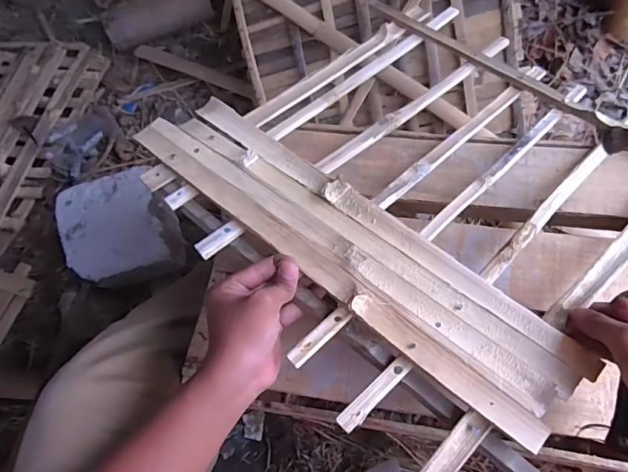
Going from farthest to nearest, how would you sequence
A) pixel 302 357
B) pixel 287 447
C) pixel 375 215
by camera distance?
pixel 287 447 > pixel 375 215 > pixel 302 357

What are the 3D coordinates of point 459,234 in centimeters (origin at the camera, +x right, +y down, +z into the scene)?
(16.6, -0.1, 48.6)

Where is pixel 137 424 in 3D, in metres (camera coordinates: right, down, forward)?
(-0.155, 0.168, 0.390)

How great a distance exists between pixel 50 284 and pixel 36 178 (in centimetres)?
26.3

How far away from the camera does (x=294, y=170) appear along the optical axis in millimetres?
501

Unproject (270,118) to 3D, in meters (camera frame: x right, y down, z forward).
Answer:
(-0.052, -0.145, 0.576)

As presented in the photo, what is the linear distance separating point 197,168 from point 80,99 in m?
0.786

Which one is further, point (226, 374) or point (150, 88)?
point (150, 88)

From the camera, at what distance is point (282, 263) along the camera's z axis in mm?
407

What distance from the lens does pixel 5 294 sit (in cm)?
82.5

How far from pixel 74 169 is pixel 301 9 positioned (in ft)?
1.897

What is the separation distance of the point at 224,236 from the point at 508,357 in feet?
0.972

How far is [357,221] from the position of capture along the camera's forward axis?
0.456m

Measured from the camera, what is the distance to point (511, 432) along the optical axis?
12.33 inches

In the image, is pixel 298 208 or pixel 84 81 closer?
pixel 298 208

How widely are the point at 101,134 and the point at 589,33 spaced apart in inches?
44.12

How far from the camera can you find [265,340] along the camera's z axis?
372 millimetres

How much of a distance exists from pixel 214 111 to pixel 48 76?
812 millimetres

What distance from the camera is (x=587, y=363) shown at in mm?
345

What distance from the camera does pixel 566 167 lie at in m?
0.512

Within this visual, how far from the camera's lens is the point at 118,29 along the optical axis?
1151 mm

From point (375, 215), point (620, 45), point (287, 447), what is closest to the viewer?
point (375, 215)

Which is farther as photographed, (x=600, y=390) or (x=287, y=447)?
(x=287, y=447)
